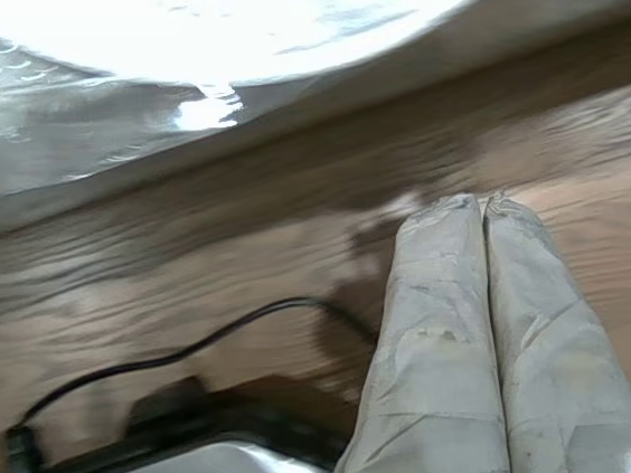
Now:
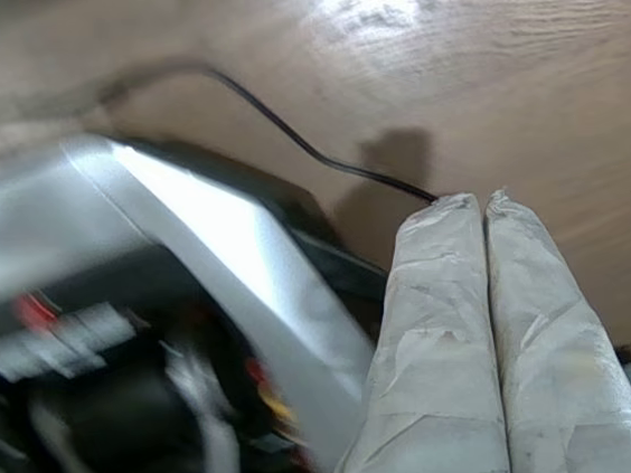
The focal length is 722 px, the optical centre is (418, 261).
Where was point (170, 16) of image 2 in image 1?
[293, 245]
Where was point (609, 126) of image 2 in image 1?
out of view
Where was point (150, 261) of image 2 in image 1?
out of view
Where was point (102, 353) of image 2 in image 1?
out of view
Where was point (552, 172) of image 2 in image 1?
out of view
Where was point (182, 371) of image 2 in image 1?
out of view
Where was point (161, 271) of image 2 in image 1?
out of view
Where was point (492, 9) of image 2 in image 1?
out of view
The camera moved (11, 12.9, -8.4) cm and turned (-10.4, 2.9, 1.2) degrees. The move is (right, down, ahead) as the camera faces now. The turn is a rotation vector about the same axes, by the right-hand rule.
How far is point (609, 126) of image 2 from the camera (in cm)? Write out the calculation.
Same point in image 1: out of view, so can't triangulate
Estimated depth ≈ 87.2 cm
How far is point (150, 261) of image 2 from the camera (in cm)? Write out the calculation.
Same point in image 1: out of view, so can't triangulate
Estimated depth ≈ 62.4 cm
